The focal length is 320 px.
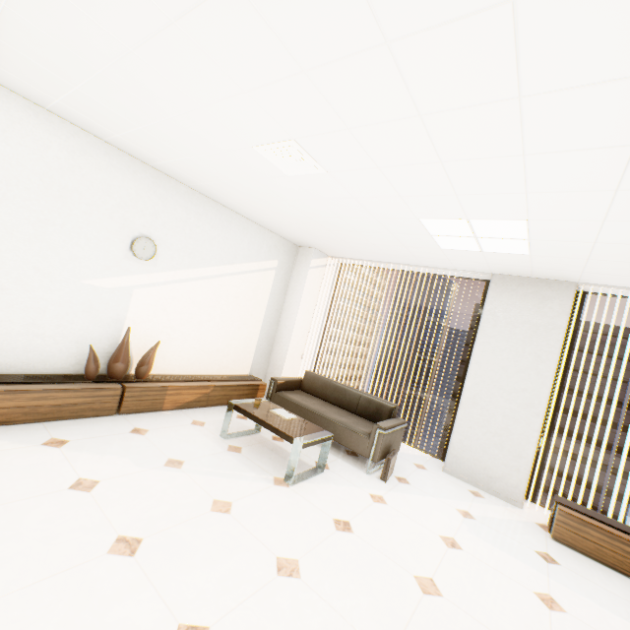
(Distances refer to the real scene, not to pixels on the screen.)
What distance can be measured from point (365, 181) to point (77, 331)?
3.56m

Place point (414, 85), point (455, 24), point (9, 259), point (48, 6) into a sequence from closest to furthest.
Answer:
point (455, 24), point (414, 85), point (48, 6), point (9, 259)

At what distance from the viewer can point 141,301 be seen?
4109 millimetres

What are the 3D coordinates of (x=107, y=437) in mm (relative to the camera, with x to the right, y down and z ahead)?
(-2104, 1245, 3199)

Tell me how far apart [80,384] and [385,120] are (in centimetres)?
391

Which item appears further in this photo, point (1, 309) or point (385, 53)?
point (1, 309)

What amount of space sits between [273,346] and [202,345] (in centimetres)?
160

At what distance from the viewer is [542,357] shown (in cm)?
416

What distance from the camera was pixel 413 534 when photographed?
2910 mm

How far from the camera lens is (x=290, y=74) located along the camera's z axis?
1.79 m

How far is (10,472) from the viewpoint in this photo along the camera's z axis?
93.2 inches

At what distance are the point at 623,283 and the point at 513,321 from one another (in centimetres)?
120

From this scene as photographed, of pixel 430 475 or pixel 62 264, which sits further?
pixel 430 475

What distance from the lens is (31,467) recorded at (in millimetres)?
2490

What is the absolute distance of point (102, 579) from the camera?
1749 millimetres

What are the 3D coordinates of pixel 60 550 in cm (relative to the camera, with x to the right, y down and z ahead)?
(-150, 139, 185)

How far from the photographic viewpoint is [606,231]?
262 cm

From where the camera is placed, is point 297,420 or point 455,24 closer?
point 455,24

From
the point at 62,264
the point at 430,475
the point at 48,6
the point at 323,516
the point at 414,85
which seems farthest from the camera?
the point at 430,475

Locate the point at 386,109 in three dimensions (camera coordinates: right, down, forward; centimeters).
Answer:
(42, -122, 187)

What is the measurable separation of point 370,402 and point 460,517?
1718 millimetres

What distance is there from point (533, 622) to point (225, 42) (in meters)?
4.19

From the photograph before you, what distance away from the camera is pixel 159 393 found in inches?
161
